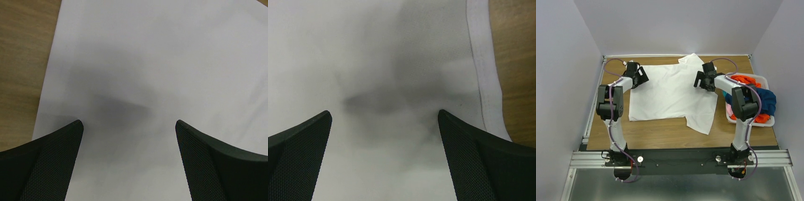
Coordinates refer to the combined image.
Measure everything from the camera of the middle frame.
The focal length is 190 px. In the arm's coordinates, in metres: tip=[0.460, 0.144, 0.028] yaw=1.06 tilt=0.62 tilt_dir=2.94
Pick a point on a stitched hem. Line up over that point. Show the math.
Stitched hem: pixel (481, 61)
Going straight down, the gripper lands at: (386, 109)
Error right in the picture ≈ 0.071 m
Error up in the picture ≈ 0.043 m
Picture right, in the arm's axes = (cos(yaw), sin(yaw)) = (cos(1.06), sin(1.06)) = (0.489, 0.872)
Picture up, in the arm's axes = (-sin(yaw), cos(yaw)) = (-0.872, 0.489)
Move = error right × picture right + error up × picture up = 0.071 × (0.489, 0.872) + 0.043 × (-0.872, 0.489) = (-0.003, 0.083) m
New position = tip + move = (0.460, 0.144) + (-0.003, 0.083) = (0.457, 0.227) m
Distance to move = √((-0.003)² + 0.083²) = 0.083 m
Lined up before moving (within 0.02 m)? 0.083 ≥ 0.02, so no
